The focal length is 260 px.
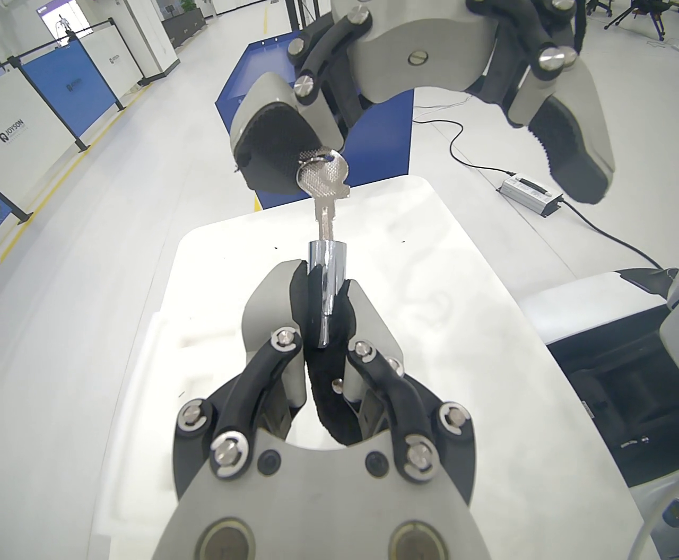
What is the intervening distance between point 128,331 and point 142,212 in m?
1.088

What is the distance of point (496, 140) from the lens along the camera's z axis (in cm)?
164.5

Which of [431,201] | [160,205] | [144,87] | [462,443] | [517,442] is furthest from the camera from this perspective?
[144,87]

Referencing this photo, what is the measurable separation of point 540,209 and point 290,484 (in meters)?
1.606

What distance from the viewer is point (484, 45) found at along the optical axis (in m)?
0.093

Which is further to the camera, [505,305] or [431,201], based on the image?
[431,201]

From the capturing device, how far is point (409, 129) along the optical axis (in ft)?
1.872

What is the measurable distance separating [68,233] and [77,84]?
2912mm

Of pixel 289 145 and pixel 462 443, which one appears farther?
pixel 289 145

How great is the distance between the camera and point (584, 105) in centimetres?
7.9

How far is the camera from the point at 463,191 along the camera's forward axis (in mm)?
1417

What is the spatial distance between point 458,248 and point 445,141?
1722mm

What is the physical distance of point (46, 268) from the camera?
1732 millimetres

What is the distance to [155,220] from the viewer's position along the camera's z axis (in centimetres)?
178.9

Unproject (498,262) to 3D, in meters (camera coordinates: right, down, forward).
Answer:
(0.773, -0.098, 1.105)

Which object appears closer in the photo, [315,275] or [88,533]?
[315,275]

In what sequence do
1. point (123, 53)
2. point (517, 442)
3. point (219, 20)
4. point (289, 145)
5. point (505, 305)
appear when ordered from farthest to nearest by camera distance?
1. point (219, 20)
2. point (123, 53)
3. point (505, 305)
4. point (517, 442)
5. point (289, 145)

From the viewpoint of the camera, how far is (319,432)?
31.6 centimetres

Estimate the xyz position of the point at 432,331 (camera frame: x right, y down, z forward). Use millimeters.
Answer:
(155, 68, 367)

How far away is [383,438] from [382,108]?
0.638 m

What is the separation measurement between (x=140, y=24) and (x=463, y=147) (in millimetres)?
5989

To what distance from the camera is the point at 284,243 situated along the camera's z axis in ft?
1.751

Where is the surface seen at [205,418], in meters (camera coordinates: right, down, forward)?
(-0.033, 0.037, 0.069)
